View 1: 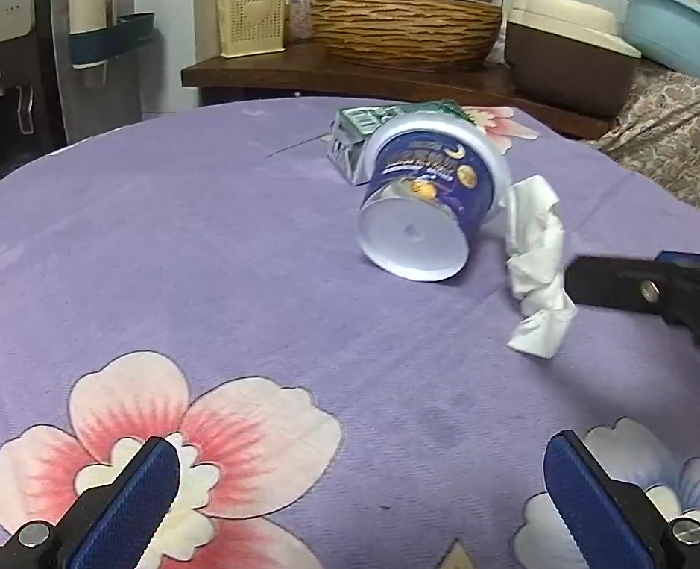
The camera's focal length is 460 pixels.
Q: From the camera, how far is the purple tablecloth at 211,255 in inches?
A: 10.6
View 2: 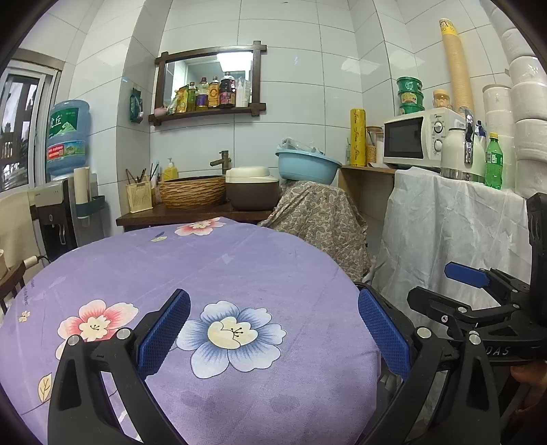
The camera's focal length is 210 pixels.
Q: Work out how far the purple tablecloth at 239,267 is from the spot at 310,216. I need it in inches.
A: 22.5
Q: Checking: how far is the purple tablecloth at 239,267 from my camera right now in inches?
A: 16.2
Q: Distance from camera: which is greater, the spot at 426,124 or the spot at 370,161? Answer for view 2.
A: spot at 370,161
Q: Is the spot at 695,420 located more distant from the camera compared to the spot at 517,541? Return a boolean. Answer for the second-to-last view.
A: true
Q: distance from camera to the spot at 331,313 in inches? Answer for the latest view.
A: 11.1
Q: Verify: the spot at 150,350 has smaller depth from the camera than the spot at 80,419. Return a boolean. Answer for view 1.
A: false
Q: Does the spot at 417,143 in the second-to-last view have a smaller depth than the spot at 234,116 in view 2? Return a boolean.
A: true
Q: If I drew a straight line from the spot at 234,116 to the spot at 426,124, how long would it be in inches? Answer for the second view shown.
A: 42.4
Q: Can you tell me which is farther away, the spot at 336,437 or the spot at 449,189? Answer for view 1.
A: spot at 449,189
